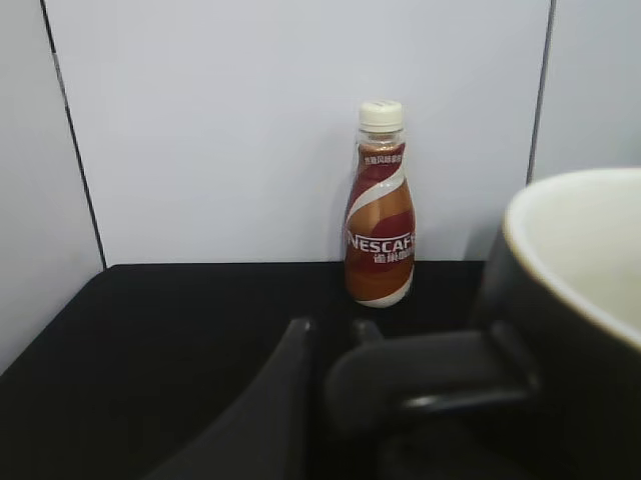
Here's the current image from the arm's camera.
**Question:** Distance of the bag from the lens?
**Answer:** I can't see the bag here.

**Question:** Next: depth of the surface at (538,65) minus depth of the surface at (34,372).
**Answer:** 5 cm.

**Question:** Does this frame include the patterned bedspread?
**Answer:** Nope.

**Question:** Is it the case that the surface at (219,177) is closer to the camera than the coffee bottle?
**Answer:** Nope.

